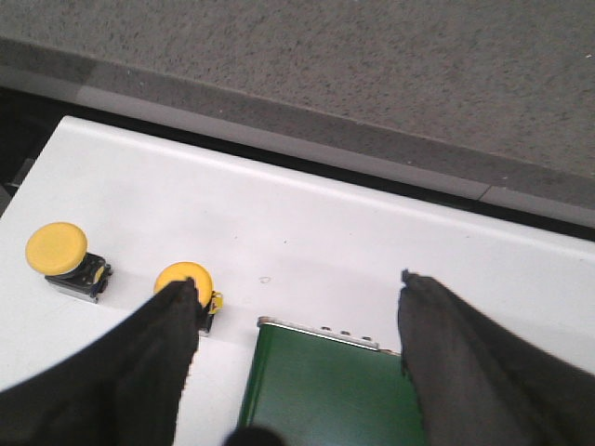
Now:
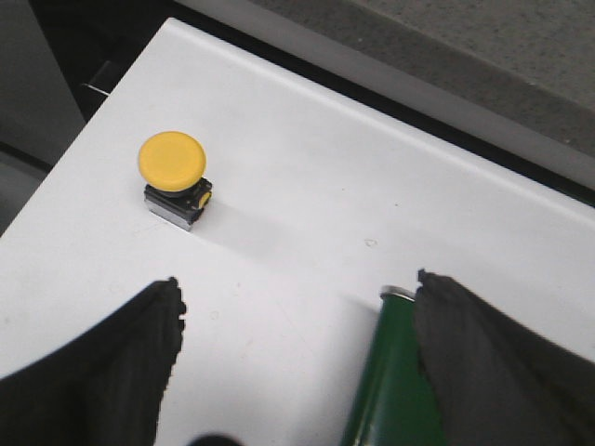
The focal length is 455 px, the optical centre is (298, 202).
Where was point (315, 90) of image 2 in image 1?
[203, 155]
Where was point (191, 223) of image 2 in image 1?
[94, 296]
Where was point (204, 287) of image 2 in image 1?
hidden
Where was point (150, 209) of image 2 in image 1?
[58, 290]
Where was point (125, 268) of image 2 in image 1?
[41, 347]
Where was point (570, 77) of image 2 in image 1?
[394, 112]
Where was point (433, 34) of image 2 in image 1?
[274, 98]
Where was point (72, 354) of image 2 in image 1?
on the gripper
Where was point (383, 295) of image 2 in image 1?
[258, 326]
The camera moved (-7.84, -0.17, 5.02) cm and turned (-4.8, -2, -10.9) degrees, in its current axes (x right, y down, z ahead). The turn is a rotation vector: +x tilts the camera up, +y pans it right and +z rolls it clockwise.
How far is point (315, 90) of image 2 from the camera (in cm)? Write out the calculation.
Same point in image 1: (203, 155)
Lens distortion: small
Without the rotation = (203, 155) rotated by (4.8, 2, 10.9) degrees = (232, 101)
Disparity in x = 232 - 315 = -83 px
Pixels from centre = 232 - 298 = -66 px
Depth = (focal length * move right - pixels from centre * move ahead) / disparity = (455 * (-7.84) - (-66) * 5.02) / (-83) = (-3567.2 - (-331.32)) / (-83) = -3235.88 / (-83) = 39.0 cm
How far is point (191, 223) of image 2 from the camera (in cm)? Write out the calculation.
Same point in image 1: (94, 296)
Lens distortion: small
Without the rotation = (94, 296) rotated by (4.8, 2, 10.9) degrees = (105, 218)
Disparity in x = 105 - 191 = -86 px
Pixels from centre = 105 - 298 = -193 px
Depth = (focal length * move right - pixels from centre * move ahead) / disparity = (455 * (-7.84) - (-193) * 5.02) / (-86) = (-3567.2 - (-968.86)) / (-86) = -2598.34 / (-86) = 30.2 cm
